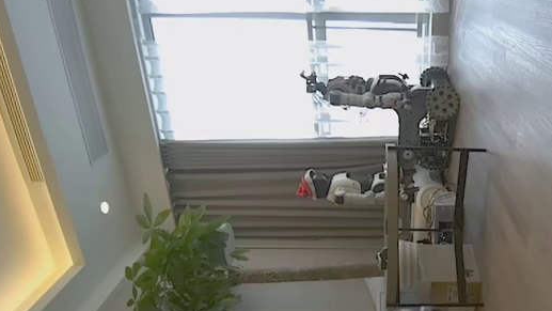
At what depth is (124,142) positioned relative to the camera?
4641mm

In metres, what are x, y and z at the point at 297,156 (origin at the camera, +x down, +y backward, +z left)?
(0.013, -4.224, -0.168)

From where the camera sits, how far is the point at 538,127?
1.577 meters

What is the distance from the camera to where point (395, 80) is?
3.517 m

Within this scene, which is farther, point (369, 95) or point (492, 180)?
point (369, 95)

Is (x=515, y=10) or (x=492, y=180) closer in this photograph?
(x=515, y=10)

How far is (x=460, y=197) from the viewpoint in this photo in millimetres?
2494

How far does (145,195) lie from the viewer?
4762 millimetres

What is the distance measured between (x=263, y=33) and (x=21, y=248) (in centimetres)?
212.3

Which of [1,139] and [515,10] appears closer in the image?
[515,10]

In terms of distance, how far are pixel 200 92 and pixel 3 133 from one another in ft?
4.330

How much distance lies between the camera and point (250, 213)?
4.482 metres

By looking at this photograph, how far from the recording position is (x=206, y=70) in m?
4.377

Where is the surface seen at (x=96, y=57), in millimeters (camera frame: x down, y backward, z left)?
(-682, -4451, 1253)

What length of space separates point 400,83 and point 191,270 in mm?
1930

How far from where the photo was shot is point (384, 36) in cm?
396.2

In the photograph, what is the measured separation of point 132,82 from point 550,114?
3525 mm

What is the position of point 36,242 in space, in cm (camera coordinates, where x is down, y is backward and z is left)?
(58.1, -384.4, 150.3)

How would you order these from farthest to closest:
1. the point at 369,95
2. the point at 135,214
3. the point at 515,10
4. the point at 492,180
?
the point at 135,214, the point at 369,95, the point at 492,180, the point at 515,10

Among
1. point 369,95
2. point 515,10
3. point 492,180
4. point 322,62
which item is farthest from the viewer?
point 322,62

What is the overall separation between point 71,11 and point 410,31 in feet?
7.667

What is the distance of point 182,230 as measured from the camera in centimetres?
402.5

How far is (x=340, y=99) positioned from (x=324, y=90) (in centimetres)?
11.9
